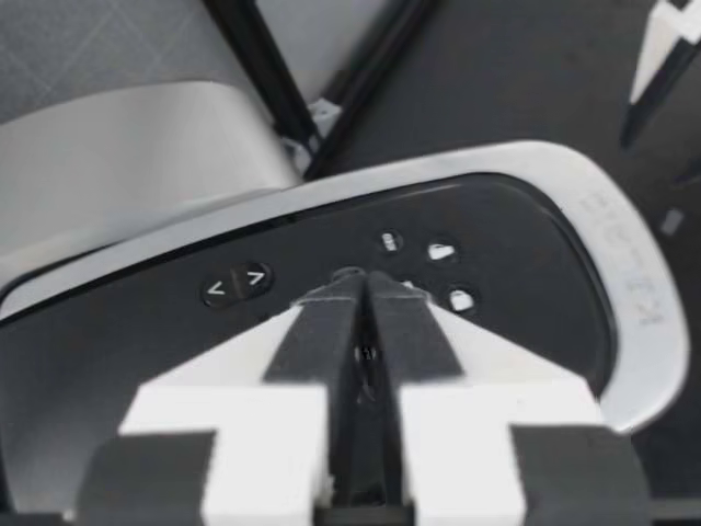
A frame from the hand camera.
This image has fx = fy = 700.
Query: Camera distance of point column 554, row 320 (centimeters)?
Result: roughly 19.6 centimeters
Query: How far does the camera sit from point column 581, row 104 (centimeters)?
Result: roughly 53.3 centimeters
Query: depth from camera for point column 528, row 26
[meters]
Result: roughly 0.562 meters
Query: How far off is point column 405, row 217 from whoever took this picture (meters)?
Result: roughly 0.205 meters
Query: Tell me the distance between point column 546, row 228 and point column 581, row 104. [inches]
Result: roughly 14.2 inches
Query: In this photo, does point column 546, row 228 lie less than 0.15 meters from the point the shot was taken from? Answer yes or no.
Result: no
